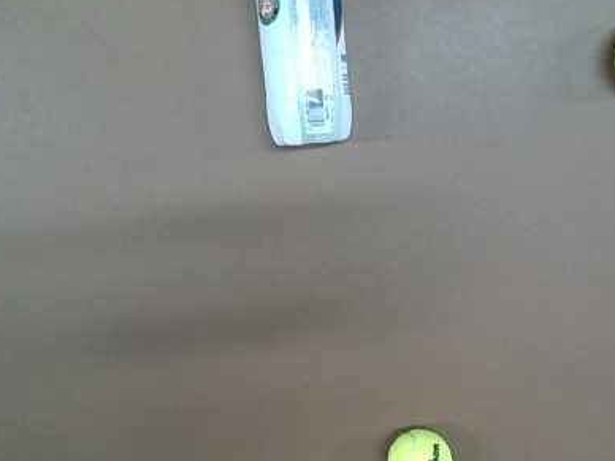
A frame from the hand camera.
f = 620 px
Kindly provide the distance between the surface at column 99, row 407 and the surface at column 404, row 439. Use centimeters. My estimate is 33.9 cm.
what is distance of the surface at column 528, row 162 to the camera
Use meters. Estimated at 0.589 m.
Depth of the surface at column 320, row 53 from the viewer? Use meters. 0.512 m.
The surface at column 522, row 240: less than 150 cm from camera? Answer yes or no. yes
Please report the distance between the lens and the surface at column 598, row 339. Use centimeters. Approximately 61.4 cm.
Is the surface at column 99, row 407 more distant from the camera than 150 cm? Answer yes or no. no
